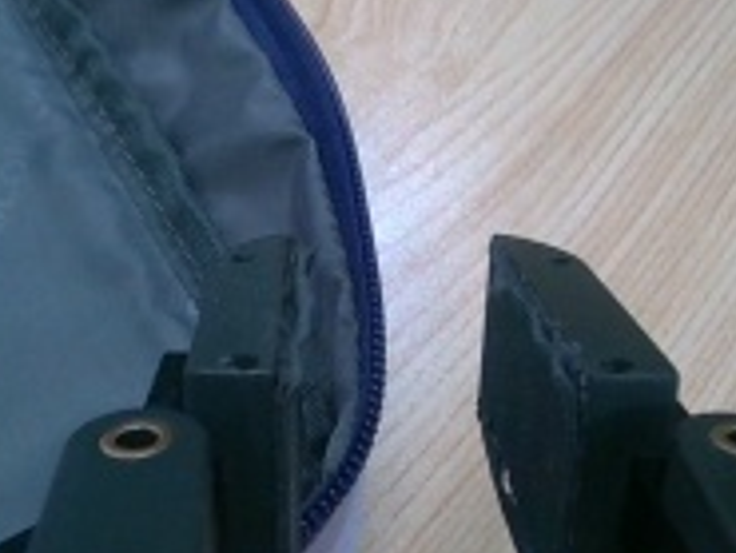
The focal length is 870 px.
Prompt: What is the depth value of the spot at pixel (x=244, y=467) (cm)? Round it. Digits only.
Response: 8

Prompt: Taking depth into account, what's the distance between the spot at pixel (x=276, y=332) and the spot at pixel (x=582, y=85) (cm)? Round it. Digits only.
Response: 14

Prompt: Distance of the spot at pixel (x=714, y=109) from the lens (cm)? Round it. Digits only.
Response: 21

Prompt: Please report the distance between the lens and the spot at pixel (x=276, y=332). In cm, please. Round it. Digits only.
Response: 9

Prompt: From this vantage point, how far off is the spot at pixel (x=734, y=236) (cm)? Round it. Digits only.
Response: 19

